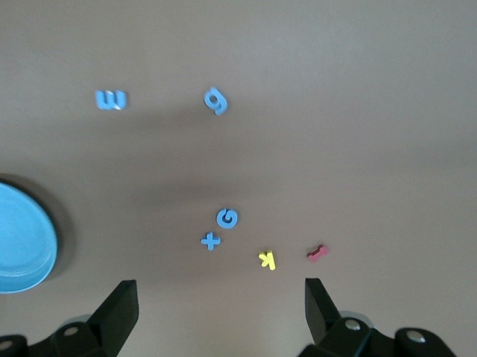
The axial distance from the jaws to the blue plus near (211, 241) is 0.29 metres.
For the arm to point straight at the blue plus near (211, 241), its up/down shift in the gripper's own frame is 0.07 metres down.
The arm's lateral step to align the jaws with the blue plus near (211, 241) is 0.03 metres to the left.
